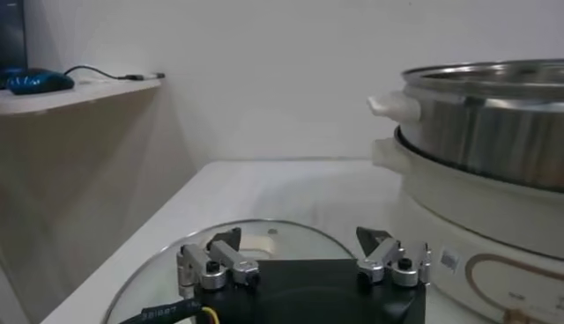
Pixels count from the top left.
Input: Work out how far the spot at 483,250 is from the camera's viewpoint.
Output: It's about 25.0 centimetres away.
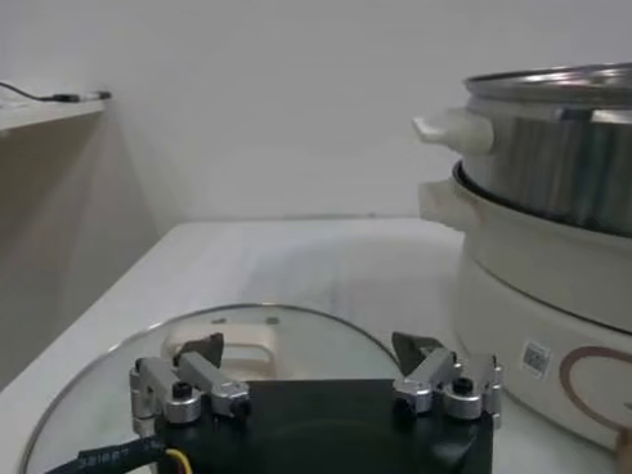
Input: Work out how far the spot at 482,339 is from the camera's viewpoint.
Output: It's about 33.1 centimetres away.
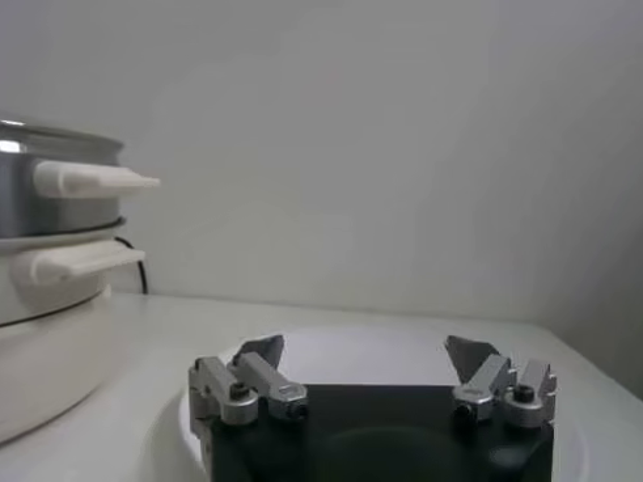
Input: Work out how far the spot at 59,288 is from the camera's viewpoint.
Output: It's about 32.1 centimetres away.
